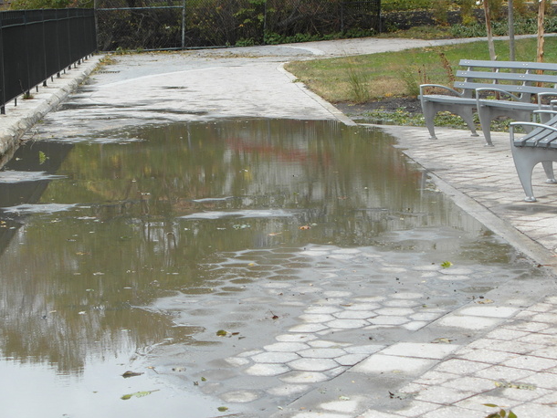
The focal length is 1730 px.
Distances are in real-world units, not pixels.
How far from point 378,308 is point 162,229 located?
4.10 m

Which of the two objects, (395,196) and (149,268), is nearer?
(149,268)

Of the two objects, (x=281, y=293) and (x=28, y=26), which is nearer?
(x=281, y=293)

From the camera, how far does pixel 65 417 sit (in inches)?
292

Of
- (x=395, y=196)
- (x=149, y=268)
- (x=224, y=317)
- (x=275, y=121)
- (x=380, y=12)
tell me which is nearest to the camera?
(x=224, y=317)

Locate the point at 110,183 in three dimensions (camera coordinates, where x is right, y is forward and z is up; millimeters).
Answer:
(-1698, 17460, 253)

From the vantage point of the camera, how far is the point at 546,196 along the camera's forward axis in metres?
15.6

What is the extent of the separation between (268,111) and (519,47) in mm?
18997

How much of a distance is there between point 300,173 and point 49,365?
9.81m

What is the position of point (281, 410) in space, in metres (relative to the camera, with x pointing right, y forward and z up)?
(0.01, 7.53, -0.87)

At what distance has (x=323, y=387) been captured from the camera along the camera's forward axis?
798 cm

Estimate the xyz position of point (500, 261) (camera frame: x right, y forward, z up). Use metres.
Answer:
(1.53, 11.89, -0.36)

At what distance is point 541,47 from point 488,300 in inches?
610

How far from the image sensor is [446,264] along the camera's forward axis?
38.6 feet

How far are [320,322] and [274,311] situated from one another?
1.44 ft

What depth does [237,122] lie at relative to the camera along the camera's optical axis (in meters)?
25.8

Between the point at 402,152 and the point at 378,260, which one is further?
the point at 402,152

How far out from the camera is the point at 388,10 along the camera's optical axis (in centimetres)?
6922

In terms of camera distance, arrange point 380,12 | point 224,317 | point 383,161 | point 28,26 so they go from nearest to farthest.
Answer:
point 224,317 → point 383,161 → point 28,26 → point 380,12

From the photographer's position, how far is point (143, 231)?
1380 centimetres

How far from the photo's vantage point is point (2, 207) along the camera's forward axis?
15.6 metres

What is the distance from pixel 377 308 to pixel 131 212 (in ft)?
17.5

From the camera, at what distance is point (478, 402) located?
7.53 meters
